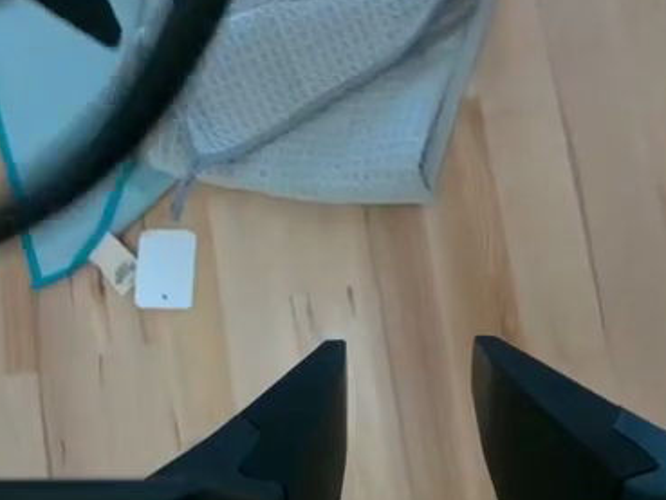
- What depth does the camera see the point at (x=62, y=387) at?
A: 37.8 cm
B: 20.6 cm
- A: 37.8 cm
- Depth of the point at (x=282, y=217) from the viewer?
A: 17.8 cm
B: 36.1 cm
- B: 36.1 cm
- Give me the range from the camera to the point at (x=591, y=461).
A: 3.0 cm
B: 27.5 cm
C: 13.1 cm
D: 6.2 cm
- D: 6.2 cm
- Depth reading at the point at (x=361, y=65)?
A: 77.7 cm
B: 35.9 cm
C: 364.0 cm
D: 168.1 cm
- B: 35.9 cm
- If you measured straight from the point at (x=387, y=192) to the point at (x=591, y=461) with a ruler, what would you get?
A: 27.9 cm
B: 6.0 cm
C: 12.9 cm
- A: 27.9 cm
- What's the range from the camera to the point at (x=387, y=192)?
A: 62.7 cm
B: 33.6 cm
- B: 33.6 cm
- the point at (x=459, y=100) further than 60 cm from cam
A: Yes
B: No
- B: No
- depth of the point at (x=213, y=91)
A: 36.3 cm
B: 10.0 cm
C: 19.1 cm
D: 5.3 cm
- A: 36.3 cm
